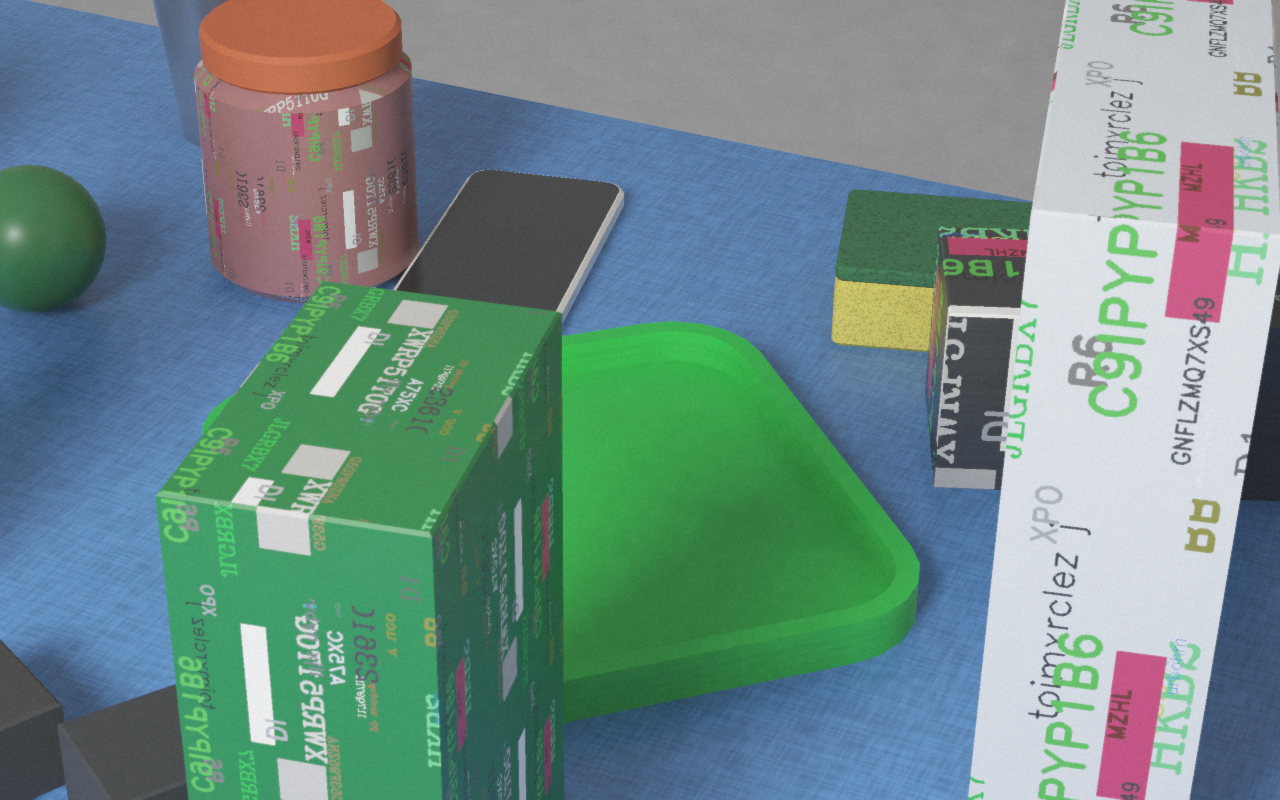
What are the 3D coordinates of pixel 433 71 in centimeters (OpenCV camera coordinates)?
(-25.4, -40.4, 291.6)

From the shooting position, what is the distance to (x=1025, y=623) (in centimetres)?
58.1

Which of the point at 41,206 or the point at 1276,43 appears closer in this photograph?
the point at 41,206

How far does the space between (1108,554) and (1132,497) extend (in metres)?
0.017

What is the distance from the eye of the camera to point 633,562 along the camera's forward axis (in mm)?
775

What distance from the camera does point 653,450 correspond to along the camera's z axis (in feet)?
2.739

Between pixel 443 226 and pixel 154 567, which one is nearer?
pixel 154 567

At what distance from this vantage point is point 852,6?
311.9 cm

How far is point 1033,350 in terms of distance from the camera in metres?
0.543

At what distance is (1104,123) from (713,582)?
0.251 meters

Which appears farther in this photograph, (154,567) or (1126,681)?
(154,567)

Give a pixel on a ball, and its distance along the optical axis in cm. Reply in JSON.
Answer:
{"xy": [47, 239], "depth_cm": 88.8}

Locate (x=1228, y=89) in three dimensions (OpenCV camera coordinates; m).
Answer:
(0.145, -0.077, 0.585)

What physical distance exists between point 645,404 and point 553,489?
10.85 inches

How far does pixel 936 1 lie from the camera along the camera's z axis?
123.56 inches

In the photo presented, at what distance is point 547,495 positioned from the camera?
22.95 inches

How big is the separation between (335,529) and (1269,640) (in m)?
0.368

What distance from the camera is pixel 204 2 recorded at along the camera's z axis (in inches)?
39.64
